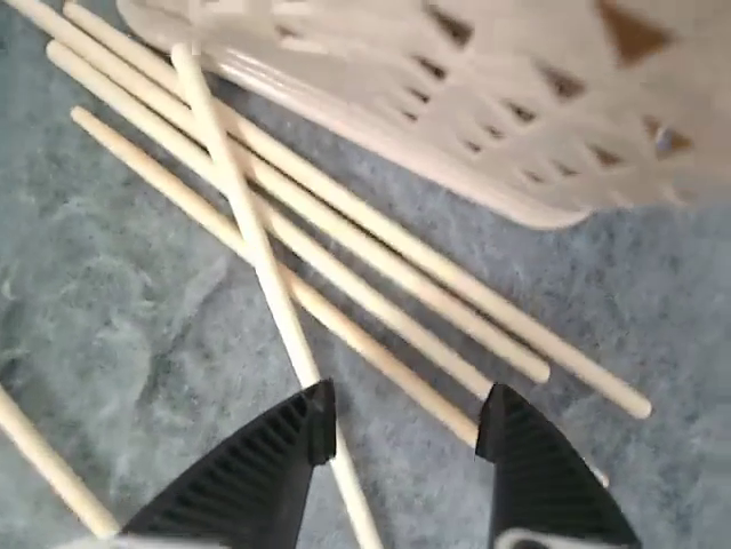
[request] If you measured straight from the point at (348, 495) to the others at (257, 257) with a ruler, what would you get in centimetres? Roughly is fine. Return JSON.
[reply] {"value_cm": 7}
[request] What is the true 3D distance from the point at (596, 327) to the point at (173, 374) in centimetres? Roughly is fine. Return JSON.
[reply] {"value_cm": 12}
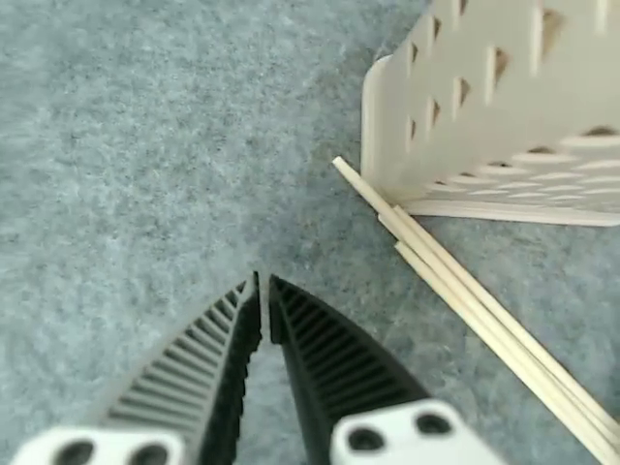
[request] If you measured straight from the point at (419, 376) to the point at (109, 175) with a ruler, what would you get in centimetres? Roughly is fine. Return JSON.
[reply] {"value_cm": 15}
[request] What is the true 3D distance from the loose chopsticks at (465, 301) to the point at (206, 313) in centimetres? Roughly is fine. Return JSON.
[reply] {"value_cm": 12}
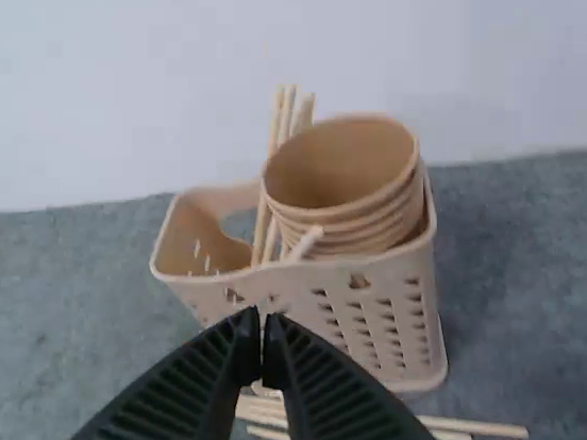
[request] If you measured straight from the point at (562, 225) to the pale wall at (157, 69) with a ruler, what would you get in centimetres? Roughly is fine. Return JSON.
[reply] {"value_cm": 38}
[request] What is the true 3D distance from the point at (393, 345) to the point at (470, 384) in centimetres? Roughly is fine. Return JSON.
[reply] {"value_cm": 7}
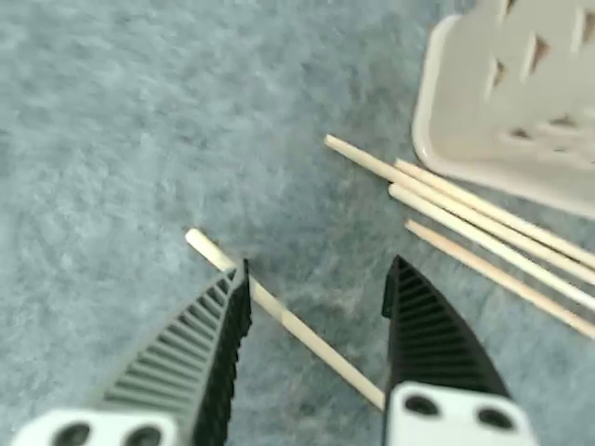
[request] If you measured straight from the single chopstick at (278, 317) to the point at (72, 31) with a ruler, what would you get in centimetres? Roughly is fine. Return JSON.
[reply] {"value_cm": 13}
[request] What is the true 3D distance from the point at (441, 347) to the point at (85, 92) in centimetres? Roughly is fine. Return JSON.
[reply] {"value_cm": 14}
